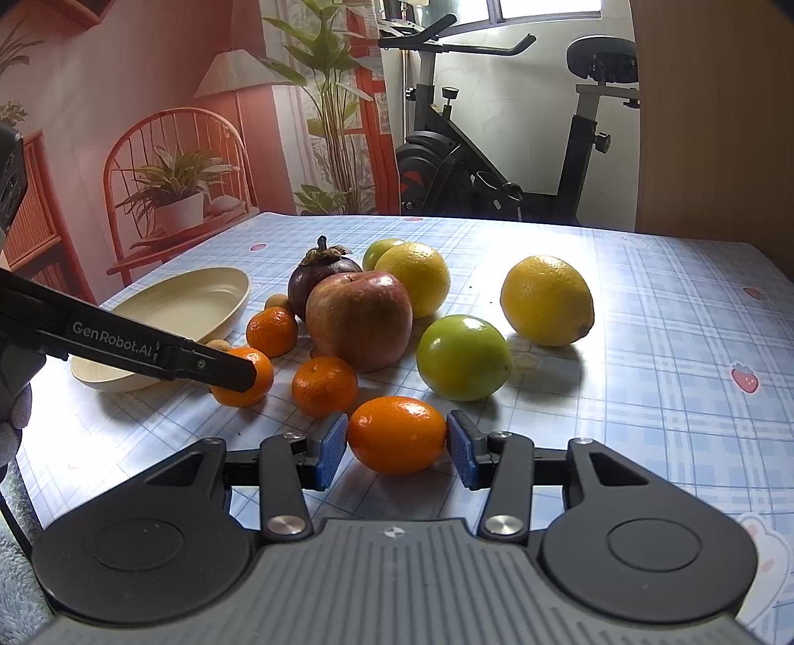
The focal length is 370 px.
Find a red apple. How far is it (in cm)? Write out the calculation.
Position in the image: (360, 316)
Opposite edges: (306, 321), (412, 321)
Size in the image = 412 − 306 = 106 px
Actual size ≈ 6.3 cm
Depth = focal length × actual size / size in the image = 370 × 6.3 / 106 = 22.0 cm
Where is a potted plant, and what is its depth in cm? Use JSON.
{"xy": [172, 189], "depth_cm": 79.1}
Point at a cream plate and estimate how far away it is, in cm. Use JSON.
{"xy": [199, 305], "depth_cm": 34.6}
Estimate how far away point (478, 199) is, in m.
1.146
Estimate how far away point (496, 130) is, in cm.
122.6
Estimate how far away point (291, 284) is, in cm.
26.9
